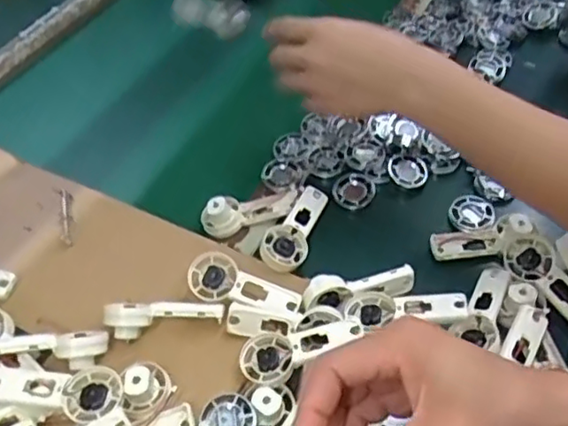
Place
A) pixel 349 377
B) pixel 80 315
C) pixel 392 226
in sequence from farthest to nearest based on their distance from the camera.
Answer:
pixel 392 226, pixel 80 315, pixel 349 377

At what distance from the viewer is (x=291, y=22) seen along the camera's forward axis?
0.539 m

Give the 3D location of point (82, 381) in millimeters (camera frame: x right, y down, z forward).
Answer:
(-143, 119, 459)

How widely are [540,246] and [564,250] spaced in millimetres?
20

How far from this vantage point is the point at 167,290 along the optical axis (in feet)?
1.779

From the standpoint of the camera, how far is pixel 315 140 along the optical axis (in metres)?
0.660

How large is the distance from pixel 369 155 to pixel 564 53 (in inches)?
10.98

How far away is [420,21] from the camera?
30.21 inches

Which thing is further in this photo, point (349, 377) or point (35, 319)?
point (35, 319)

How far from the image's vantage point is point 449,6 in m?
0.774

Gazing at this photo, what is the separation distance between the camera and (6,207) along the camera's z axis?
2.090ft

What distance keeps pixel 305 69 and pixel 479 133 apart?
0.164m

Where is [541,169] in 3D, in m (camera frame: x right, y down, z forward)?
(0.183, -0.031, 0.437)

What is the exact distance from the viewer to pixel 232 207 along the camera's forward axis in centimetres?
60.5

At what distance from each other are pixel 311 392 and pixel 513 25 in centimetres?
58.0

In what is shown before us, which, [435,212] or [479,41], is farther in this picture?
[479,41]

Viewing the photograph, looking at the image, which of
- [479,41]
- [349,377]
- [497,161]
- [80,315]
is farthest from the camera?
[479,41]

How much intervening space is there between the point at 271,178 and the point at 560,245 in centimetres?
27.5

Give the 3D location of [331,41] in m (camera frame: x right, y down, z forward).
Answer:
(0.038, -0.140, 0.504)

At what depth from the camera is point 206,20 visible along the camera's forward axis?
2.286 feet

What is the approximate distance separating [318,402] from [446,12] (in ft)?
1.911

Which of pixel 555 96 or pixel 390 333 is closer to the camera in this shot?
pixel 390 333

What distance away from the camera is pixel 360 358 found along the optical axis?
33.6cm
